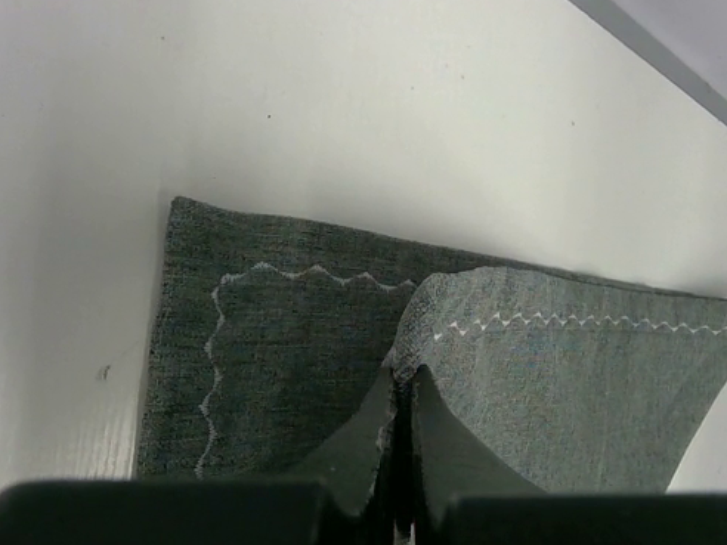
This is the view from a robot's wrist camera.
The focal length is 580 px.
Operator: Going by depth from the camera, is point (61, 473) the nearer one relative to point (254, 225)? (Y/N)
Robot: Y
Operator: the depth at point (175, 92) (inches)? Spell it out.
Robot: seven inches
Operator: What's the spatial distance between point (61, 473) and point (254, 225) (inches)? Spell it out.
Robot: four inches
